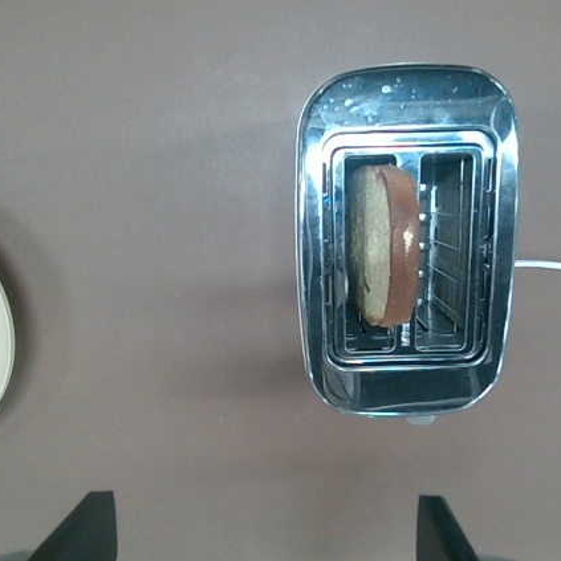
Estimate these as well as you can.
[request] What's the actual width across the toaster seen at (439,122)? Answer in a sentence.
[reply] The physical width of the toaster seen at (439,122) comes out to 15.3 centimetres.
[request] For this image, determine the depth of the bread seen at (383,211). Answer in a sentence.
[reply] The distance from the camera to the bread seen at (383,211) is 31.7 centimetres.
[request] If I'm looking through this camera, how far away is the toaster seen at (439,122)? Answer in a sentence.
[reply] From the lens, the toaster seen at (439,122) is about 33.7 centimetres away.
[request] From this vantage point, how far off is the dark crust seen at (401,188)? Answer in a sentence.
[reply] The estimated depth of the dark crust seen at (401,188) from the camera is 30.7 centimetres.
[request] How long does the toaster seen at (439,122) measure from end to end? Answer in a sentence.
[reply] The longest side of the toaster seen at (439,122) is approximately 24.6 centimetres.
